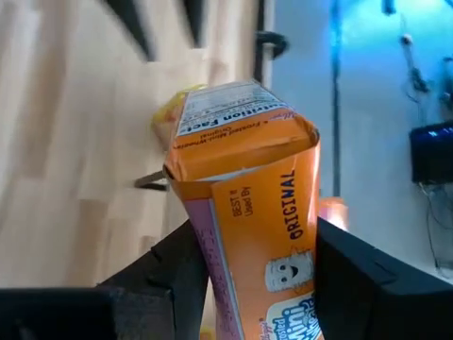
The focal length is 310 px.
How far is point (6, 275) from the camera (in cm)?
36.1
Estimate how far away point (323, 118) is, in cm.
205.7
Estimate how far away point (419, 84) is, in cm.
292.4
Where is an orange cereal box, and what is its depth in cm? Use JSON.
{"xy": [245, 216], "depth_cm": 7.3}
